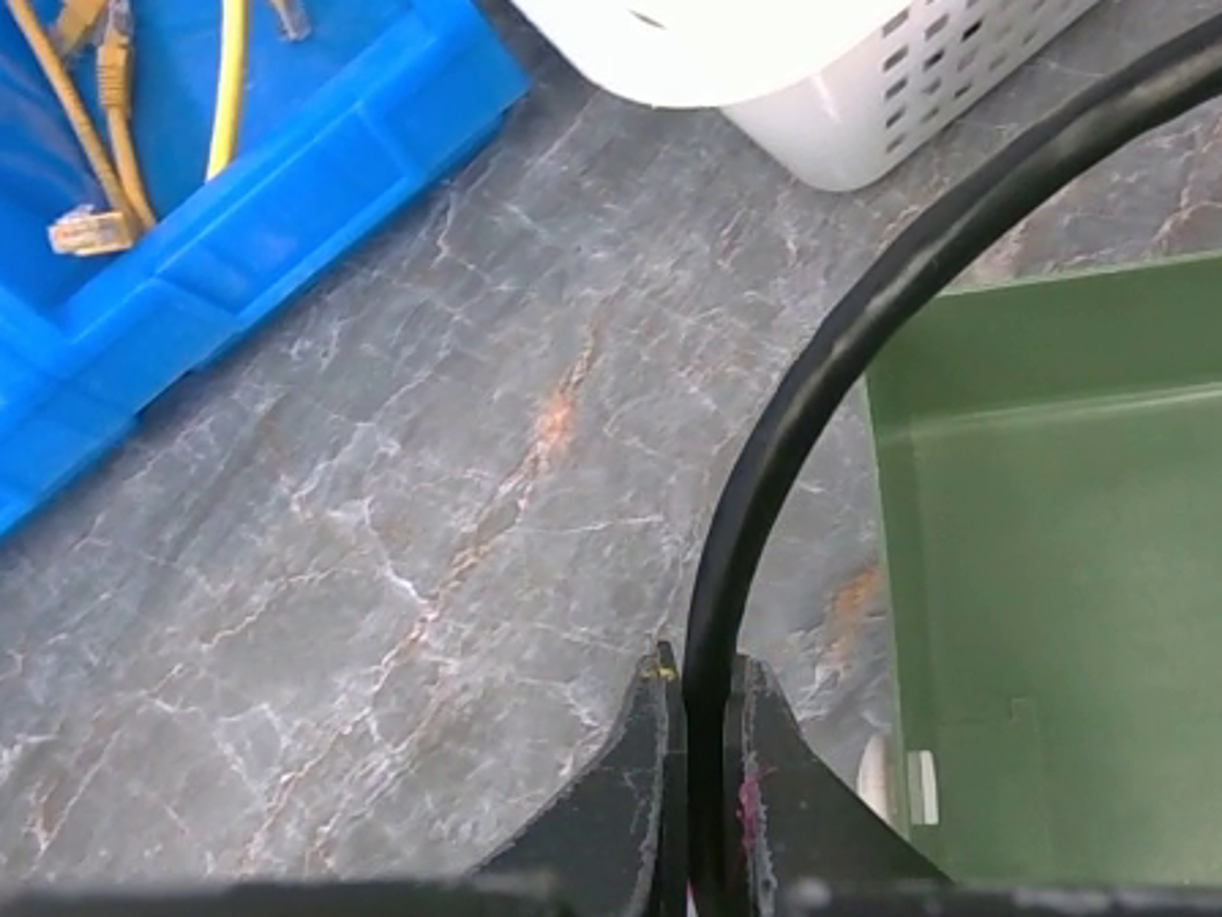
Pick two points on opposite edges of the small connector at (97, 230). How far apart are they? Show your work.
Physical span: about 2.2 cm
Edges: (50, 230), (135, 230)
Apparent span = 135 - 50 = 85 px
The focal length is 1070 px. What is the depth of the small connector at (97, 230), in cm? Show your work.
Distance = focal length * physical span / apparent span = 1070 * 2.2 / 85 = 27.7 cm
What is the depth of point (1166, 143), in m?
0.263
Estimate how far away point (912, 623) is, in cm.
24.1
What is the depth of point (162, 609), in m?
0.320
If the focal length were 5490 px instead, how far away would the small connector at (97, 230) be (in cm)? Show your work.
Distance = focal length * physical span / apparent span = 5490 * 2.2 / 85 = 142.1 cm
